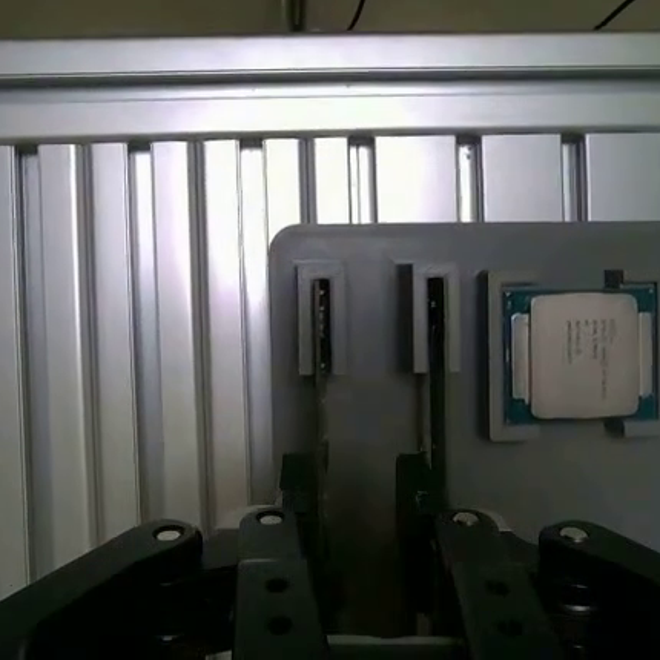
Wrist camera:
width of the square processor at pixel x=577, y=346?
Roughly 51 millimeters.

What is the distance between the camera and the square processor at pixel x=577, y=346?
The square processor at pixel x=577, y=346 sits about 202 millimeters away.

